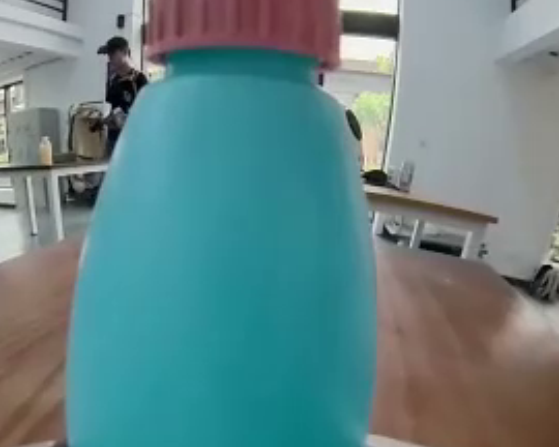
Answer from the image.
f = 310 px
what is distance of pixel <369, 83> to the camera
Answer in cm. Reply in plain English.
The distance between the lens and pixel <369, 83> is 388.2 centimetres.
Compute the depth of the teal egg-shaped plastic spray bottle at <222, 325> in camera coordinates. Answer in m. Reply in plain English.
The depth of the teal egg-shaped plastic spray bottle at <222, 325> is 0.058 metres.
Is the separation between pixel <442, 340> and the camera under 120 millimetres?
No
